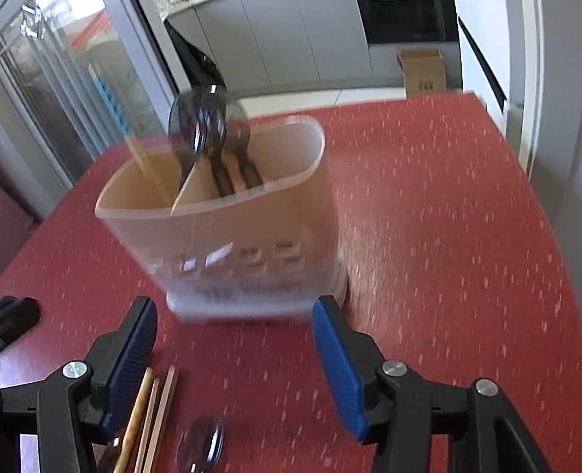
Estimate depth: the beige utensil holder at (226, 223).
In camera coordinates, the beige utensil holder at (226, 223) has a depth of 7.3 inches.
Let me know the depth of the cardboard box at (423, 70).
Judging by eye, the cardboard box at (423, 70) is 58.4 inches from the camera.
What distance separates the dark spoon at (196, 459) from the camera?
Measured from the camera, the dark spoon at (196, 459) is 7.1 inches away.
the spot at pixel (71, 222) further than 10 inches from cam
yes
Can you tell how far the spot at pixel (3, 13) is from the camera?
From the viewpoint of this photo, the spot at pixel (3, 13) is 20.2 inches away.
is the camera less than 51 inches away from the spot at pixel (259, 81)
no
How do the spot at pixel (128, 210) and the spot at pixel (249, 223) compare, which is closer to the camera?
In the depth comparison of the spot at pixel (128, 210) and the spot at pixel (249, 223), the closer one is the spot at pixel (249, 223).
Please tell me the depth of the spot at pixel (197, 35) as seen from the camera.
The spot at pixel (197, 35) sits 75.3 inches from the camera.
